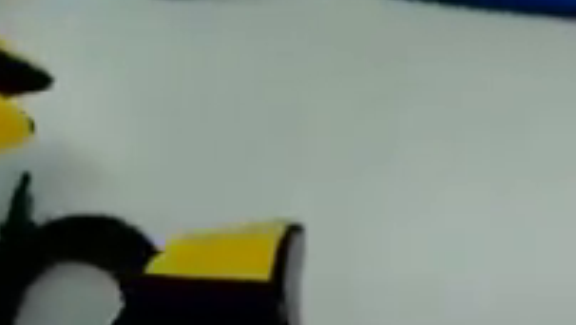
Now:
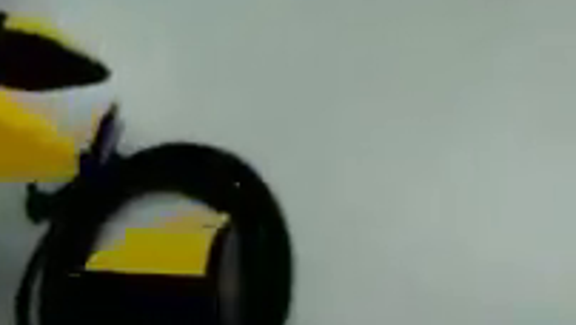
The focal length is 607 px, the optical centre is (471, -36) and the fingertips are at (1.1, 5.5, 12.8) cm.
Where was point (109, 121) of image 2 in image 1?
[22, 192]
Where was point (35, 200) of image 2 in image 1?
out of view
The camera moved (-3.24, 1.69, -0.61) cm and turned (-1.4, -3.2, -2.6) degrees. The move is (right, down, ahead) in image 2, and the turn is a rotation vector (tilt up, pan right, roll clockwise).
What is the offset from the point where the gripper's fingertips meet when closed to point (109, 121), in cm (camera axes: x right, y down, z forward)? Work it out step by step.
In image 1: (22, 192)
Lens distortion: too large to triangulate
Depth by eye ≈ 19.7 cm
Right of the camera ≈ -13.9 cm
Down from the camera ≈ 6.0 cm
From the fingertips = (right, down, depth) − fingertips = (-13.9, 6.0, 19.7) − (1.1, 5.5, 12.8) = (-15.0, 0.5, 6.9) cm
Would closing now pinch that exact spot? no
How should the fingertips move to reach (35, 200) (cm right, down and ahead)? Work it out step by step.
In image 1: out of view, so can't triangulate
Depth by eye ≈ 17.8 cm
Right of the camera ≈ -17.0 cm
Down from the camera ≈ 9.3 cm
From the fingertips = (right, down, depth) − fingertips = (-17.0, 9.3, 17.8) − (1.1, 5.5, 12.8) = (-18.1, 3.8, 5.0) cm
Would closing now pinch that exact spot? no
